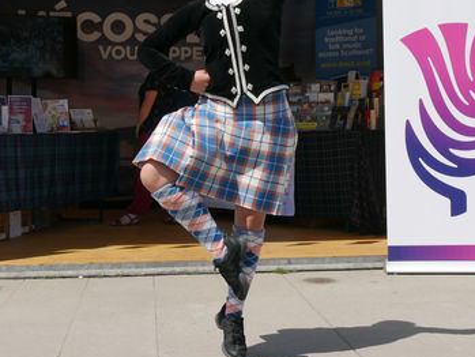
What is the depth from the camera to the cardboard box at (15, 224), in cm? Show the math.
Opposite edges: (15, 211), (15, 238)
Physical span across the line of sight ≈ 25.2 cm
Span in pixels = 238 - 211 = 27 px
Focal length ≈ 850 px
Depth = focal length * physical span / span in pixels = 850 * 25.2 / 27 = 793.3 cm
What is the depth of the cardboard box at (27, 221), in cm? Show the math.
Opposite edges: (27, 210), (27, 233)
Physical span across the line of sight ≈ 22.6 cm
Span in pixels = 233 - 210 = 23 px
Depth = focal length * physical span / span in pixels = 850 * 22.6 / 23 = 835.2 cm
